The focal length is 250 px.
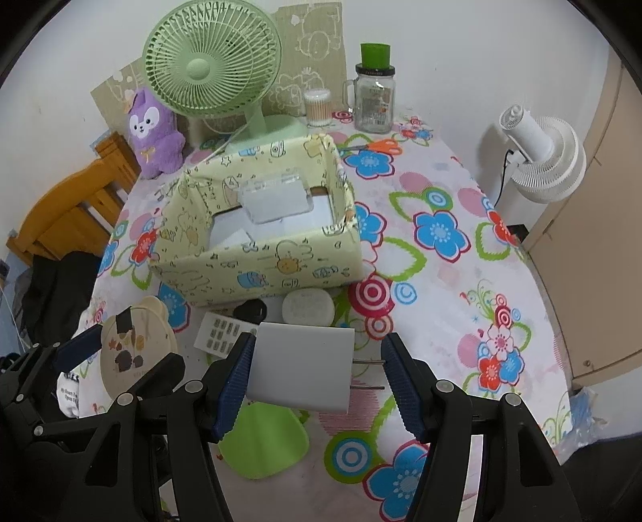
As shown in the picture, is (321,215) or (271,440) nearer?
(271,440)

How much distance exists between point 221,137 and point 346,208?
47.1 cm

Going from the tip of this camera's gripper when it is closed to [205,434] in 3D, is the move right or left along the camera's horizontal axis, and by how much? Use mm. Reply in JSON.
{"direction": "left", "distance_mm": 36}

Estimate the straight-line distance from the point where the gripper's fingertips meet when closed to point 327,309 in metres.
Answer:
0.113

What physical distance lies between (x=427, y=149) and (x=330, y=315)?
1.201ft

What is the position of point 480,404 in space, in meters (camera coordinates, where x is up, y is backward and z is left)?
(-0.043, -0.060, -0.053)

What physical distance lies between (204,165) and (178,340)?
0.219 meters

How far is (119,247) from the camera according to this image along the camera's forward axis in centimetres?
35.6

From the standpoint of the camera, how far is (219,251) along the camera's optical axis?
189 mm

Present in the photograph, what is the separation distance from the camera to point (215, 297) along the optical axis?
25.3 centimetres

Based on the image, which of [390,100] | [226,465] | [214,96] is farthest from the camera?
[390,100]

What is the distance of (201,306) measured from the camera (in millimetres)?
276

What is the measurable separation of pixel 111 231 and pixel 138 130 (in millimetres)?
474

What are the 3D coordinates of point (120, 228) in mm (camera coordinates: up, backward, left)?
(94, -380, 407)

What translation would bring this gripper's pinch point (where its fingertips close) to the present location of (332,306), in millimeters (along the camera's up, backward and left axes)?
(5, -116, -13)

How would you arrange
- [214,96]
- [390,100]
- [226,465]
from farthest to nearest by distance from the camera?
[390,100] > [214,96] > [226,465]

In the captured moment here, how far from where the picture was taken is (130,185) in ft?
1.603

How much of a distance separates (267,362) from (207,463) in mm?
58

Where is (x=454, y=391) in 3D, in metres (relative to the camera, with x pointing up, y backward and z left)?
(-0.037, -0.064, -0.043)

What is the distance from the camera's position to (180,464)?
0.040m

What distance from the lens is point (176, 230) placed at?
23.5cm

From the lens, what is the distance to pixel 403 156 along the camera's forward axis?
0.379m

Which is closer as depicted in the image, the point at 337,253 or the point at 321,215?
the point at 337,253

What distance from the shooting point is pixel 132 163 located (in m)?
0.452

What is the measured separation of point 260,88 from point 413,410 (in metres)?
0.397

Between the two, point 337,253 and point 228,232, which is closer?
point 337,253

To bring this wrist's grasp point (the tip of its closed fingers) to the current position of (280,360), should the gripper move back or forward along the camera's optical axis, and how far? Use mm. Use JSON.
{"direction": "back", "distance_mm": 29}
